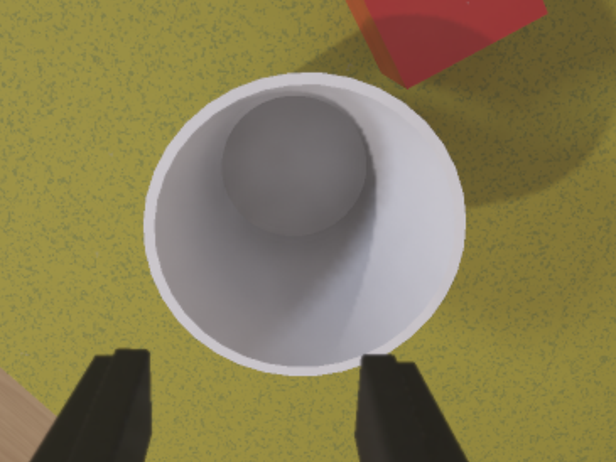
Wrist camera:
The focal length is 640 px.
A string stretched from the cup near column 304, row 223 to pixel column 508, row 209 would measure 82 mm.
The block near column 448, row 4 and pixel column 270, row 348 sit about 116 mm from each other.
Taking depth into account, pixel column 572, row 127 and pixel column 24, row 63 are 210 mm apart.
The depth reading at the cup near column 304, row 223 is 255 mm.
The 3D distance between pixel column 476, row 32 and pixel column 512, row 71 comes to 57 mm.
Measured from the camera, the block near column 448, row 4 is 189 mm away.
